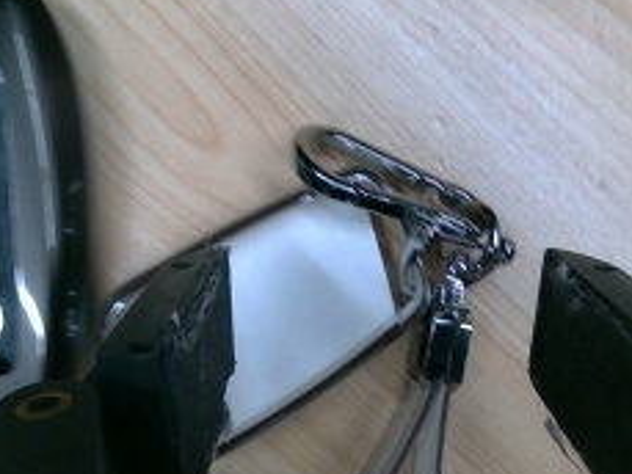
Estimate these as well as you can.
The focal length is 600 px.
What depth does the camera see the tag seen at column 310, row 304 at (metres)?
Approximately 0.131 metres

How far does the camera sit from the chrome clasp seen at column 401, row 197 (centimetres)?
Approximately 12.8 centimetres

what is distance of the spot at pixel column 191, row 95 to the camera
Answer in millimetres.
Approximately 133 millimetres

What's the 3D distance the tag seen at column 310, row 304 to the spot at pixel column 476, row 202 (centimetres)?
Approximately 4.3 centimetres

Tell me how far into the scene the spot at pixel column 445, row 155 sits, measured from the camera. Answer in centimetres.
Approximately 13.7 centimetres

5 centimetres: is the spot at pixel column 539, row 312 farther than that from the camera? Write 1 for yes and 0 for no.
1

